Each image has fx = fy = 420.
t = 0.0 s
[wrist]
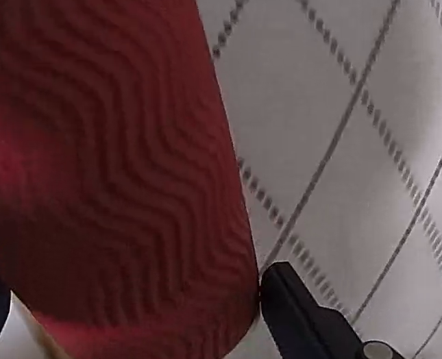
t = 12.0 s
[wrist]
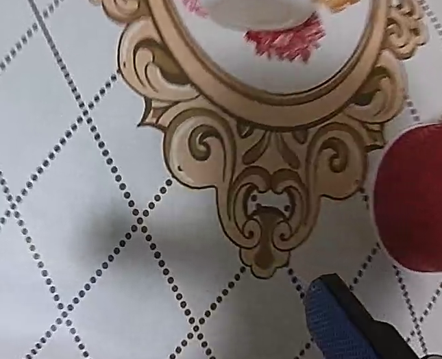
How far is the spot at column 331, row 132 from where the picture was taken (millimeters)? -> 233 mm
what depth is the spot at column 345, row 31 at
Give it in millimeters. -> 240 mm
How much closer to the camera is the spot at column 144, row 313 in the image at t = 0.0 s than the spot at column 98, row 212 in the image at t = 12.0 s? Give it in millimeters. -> 130 mm
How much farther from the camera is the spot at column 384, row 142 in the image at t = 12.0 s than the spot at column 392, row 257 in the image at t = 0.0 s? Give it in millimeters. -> 64 mm
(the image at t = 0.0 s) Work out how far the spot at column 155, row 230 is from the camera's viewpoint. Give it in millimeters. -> 72 mm
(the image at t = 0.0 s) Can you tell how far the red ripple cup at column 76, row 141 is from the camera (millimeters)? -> 60 mm
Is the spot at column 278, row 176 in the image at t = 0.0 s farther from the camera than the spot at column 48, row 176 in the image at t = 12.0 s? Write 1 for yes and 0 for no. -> 0
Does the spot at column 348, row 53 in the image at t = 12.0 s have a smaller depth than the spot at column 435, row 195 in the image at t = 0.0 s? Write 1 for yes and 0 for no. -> 0
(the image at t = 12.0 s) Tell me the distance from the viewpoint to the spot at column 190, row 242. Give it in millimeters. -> 216 mm
